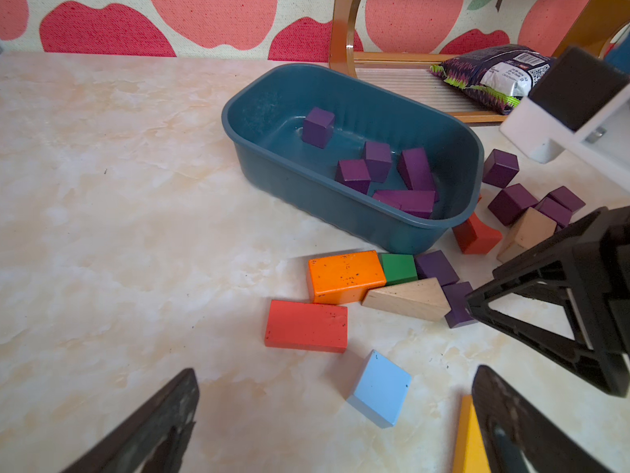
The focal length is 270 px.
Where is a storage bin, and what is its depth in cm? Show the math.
Pixel: (280, 173)
Edges: (232, 97), (474, 209)
Apparent size = sqrt((474 - 232)^2 + (209 - 97)^2) = 267 px
Real size: about 24.0 cm
Depth = focal length * real size / apparent size = 270 * 24.0 / 267 = 24.3 cm
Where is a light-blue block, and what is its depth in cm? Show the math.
Pixel: (381, 386)
Edges: (359, 379), (403, 402)
Apparent size = sqrt((403 - 359)^2 + (402 - 379)^2) = 50 px
Real size: about 2.9 cm
Depth = focal length * real size / apparent size = 270 * 2.9 / 50 = 15.7 cm
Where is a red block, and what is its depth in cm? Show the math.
Pixel: (305, 326)
Edges: (267, 323), (347, 330)
Apparent size = sqrt((347 - 267)^2 + (330 - 323)^2) = 80 px
Real size: about 5.9 cm
Depth = focal length * real size / apparent size = 270 * 5.9 / 80 = 19.9 cm
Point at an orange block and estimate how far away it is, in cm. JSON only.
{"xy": [346, 275], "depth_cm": 21.2}
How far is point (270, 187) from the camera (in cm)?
26.9
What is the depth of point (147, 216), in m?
0.253
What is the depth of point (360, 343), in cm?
21.2
